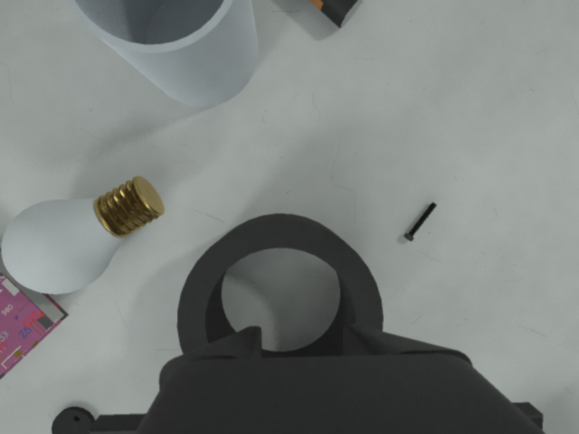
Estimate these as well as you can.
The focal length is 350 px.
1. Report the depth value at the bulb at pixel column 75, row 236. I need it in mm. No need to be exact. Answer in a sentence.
It's about 174 mm away.
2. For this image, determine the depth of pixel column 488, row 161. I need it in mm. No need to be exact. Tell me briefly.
Looks like 220 mm.
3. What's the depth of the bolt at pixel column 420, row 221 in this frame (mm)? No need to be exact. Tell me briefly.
Estimated at 218 mm.
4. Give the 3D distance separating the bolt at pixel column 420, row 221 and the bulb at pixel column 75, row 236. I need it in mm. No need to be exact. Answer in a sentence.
They're about 193 mm apart.
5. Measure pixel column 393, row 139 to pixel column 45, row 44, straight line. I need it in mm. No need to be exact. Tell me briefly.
approx 218 mm
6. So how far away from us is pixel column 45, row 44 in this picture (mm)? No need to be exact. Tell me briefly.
Roughly 209 mm from the viewpoint.
